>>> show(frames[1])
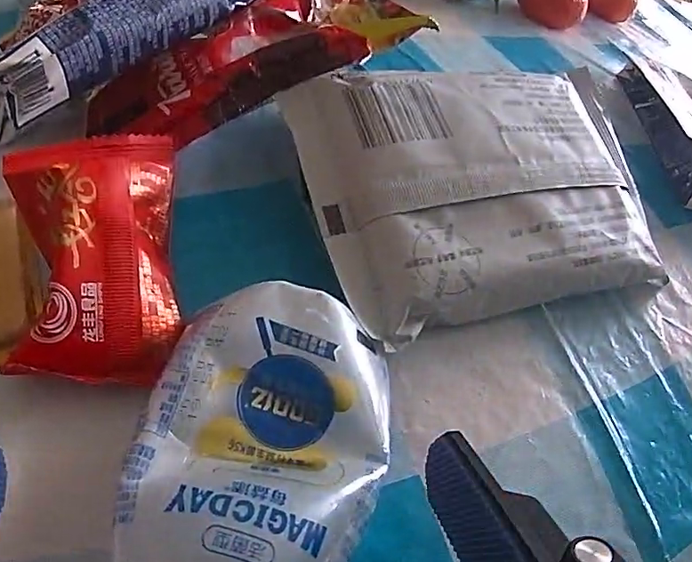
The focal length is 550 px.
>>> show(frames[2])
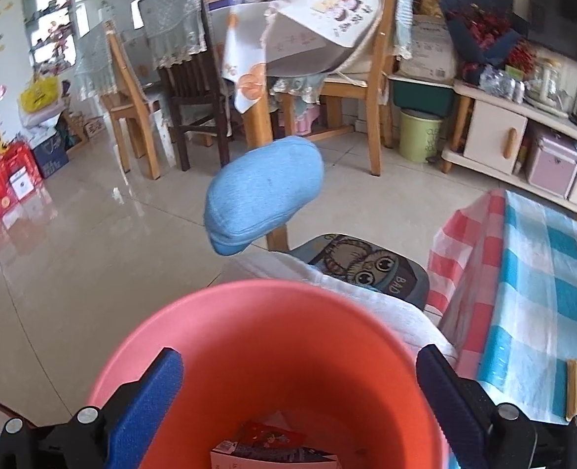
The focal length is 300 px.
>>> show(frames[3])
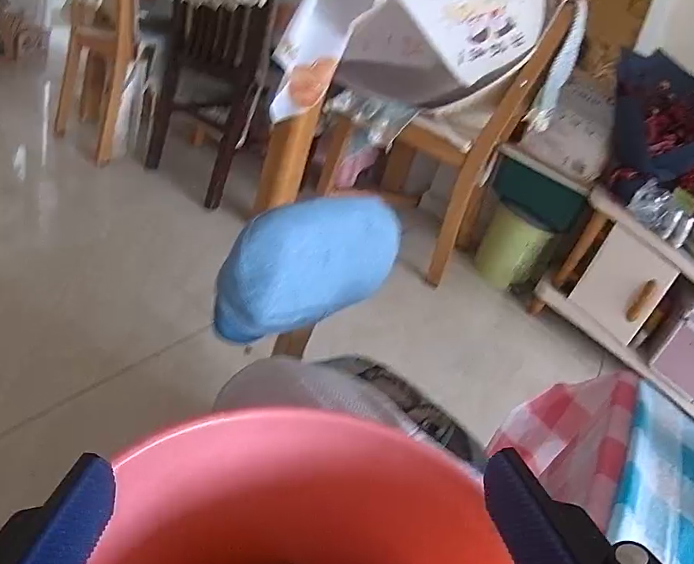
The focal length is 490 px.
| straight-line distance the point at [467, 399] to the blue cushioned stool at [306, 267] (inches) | 30 |
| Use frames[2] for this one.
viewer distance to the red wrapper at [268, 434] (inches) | 11 |
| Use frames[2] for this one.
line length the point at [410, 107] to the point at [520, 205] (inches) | 45 |
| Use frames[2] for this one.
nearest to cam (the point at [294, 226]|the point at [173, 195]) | point at [294, 226] |
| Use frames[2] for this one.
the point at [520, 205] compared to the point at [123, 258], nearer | point at [520, 205] |
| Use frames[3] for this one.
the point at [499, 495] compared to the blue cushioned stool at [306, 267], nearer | point at [499, 495] |
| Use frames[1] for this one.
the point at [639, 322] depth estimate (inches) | 7 |
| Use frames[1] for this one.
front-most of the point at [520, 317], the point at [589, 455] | point at [589, 455] |
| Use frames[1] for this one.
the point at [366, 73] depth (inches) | 7 |
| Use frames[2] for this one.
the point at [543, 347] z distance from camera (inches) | 7 |
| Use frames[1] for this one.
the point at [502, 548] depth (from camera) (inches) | 3 |
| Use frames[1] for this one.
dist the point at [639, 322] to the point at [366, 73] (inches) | 5 |
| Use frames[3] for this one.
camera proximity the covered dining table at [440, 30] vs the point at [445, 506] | point at [445, 506] |
